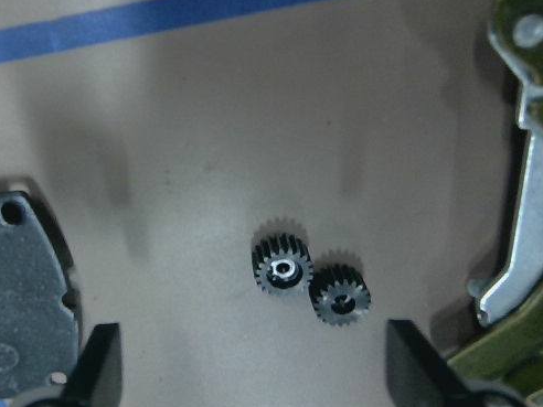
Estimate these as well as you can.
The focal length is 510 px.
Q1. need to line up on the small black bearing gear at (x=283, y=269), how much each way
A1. right 0.014 meters / up 0.012 meters

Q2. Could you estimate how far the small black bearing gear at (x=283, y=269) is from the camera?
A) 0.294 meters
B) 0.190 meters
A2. B

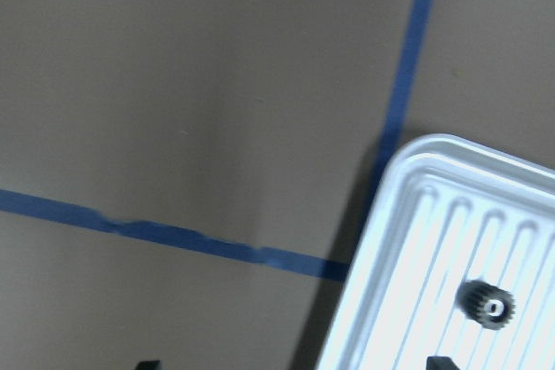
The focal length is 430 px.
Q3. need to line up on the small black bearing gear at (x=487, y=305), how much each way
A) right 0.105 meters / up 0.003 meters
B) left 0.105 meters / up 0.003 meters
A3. A

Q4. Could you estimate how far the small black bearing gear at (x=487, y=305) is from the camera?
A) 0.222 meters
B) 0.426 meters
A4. A

